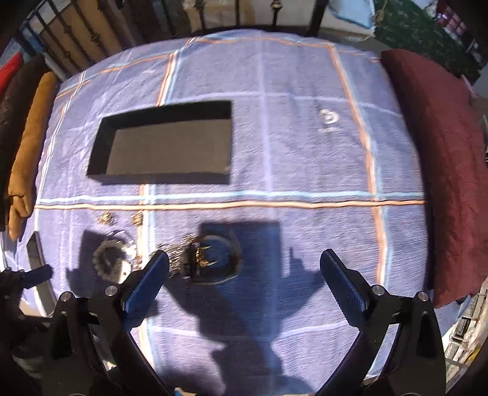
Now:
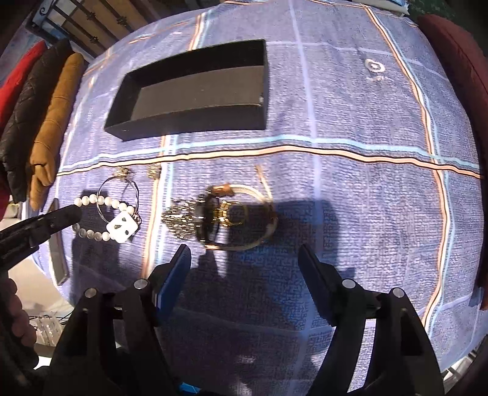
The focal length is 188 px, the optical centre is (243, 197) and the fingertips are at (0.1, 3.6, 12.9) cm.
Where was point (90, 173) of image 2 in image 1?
[72, 212]
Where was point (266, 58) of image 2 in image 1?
[232, 113]
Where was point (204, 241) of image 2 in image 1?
[187, 278]
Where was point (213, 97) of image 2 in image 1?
[185, 159]
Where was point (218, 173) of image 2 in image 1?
[193, 222]
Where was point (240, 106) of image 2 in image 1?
[210, 172]
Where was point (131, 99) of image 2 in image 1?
[108, 144]
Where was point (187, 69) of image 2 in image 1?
[160, 119]
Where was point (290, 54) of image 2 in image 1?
[254, 107]
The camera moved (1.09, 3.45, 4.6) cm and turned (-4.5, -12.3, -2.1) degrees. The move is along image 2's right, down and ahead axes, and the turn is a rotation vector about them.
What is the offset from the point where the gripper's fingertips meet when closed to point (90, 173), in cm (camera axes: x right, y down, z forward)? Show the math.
Match in image 1: (72, 212)
Lens distortion: too large to triangulate
Depth ≈ 22.1 cm
Right of the camera ≈ -23.9 cm
Down from the camera ≈ -3.8 cm
Offset = (right, down, depth) − fingertips = (-23.9, -3.8, 22.1) − (0.1, 3.6, 12.9) = (-24.0, -7.4, 9.2) cm
Between the fingers? no
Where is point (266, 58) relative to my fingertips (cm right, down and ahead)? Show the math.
Match in image 1: (232, 113)
Lens distortion: too large to triangulate
Depth ≈ 14.1 cm
Right of the camera ≈ 2.2 cm
Down from the camera ≈ -13.2 cm
Offset = (right, down, depth) − fingertips = (2.2, -13.2, 14.1) − (0.1, 3.6, 12.9) = (2.1, -16.8, 1.2) cm
Between the fingers? no
